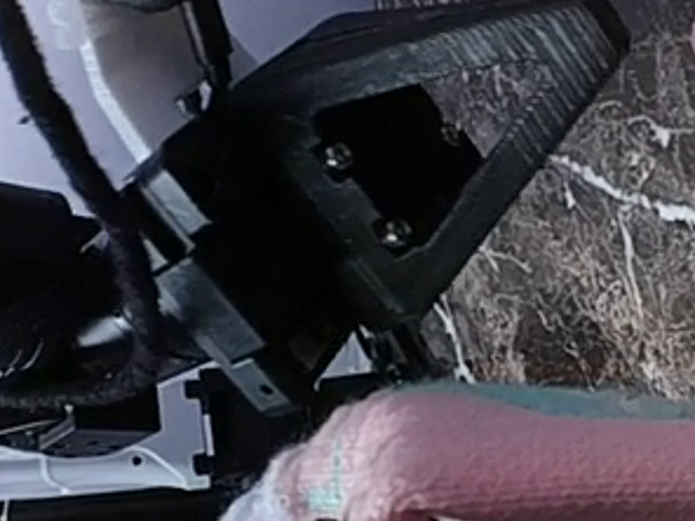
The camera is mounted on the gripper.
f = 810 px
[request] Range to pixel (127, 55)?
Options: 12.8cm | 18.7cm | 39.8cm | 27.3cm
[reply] 18.7cm
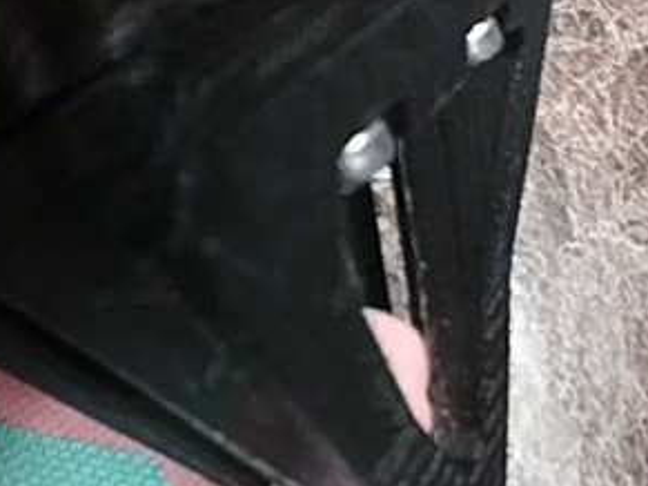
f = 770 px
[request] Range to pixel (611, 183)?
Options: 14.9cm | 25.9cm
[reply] 14.9cm
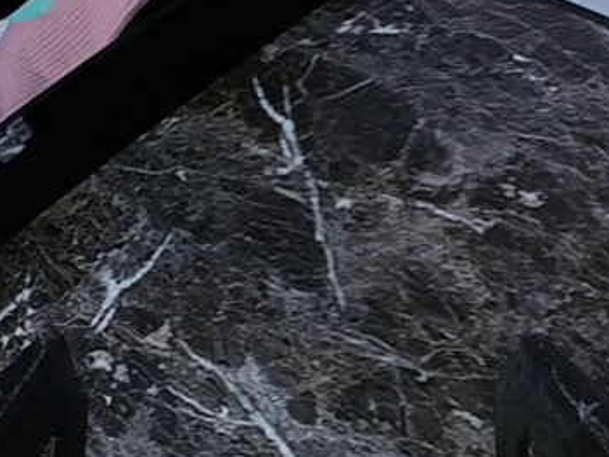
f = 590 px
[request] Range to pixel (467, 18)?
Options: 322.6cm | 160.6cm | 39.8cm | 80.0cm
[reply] 39.8cm
